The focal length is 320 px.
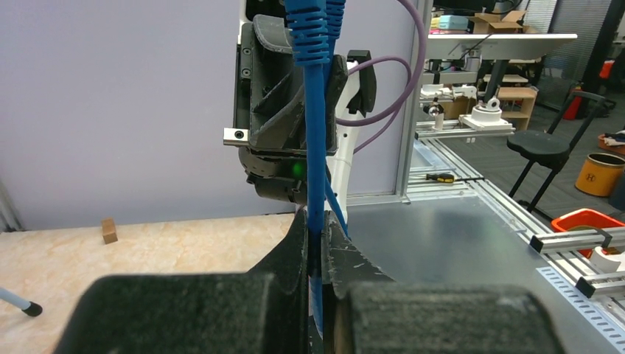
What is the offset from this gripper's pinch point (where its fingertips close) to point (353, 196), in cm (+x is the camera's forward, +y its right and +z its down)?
(74.4, 10.0, 3.5)

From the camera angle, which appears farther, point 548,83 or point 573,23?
point 548,83

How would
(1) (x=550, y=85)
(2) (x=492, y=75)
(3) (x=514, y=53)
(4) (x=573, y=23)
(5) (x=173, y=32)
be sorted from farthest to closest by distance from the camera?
(1) (x=550, y=85) → (4) (x=573, y=23) → (2) (x=492, y=75) → (3) (x=514, y=53) → (5) (x=173, y=32)

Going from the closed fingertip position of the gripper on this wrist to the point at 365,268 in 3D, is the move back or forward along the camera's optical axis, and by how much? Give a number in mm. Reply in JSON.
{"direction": "back", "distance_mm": 68}

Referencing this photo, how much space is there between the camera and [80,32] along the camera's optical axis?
64.2 centimetres

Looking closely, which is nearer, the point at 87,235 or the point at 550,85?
the point at 87,235

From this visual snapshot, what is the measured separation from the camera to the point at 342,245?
10.4cm

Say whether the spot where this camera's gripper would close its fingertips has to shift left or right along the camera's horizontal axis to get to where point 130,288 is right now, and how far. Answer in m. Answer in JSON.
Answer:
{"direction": "left", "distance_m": 0.020}

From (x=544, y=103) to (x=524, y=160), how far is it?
215.1 cm

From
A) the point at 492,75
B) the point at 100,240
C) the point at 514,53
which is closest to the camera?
the point at 100,240

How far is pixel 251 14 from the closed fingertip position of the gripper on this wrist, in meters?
0.190

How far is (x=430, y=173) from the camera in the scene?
996 millimetres

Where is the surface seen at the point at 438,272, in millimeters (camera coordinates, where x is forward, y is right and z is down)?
(634, 241, 190)

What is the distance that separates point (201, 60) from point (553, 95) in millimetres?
5238

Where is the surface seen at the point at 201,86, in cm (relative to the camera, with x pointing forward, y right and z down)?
(71.5, -26.1, -20.4)

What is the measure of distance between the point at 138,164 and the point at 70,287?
0.855 meters

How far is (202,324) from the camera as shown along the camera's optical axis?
0.111 feet

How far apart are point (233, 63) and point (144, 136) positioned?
276 millimetres

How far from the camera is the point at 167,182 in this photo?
2.656ft

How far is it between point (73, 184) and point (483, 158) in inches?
123.31

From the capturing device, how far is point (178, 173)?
80.2 cm

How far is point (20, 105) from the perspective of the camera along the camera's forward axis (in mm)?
692

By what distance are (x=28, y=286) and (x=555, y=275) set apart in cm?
102.6

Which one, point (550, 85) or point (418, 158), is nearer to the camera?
point (418, 158)

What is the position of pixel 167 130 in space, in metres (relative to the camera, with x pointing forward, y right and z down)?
(0.752, -0.355, -0.109)

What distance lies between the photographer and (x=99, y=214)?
2.723ft

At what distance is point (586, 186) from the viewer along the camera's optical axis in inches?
97.43
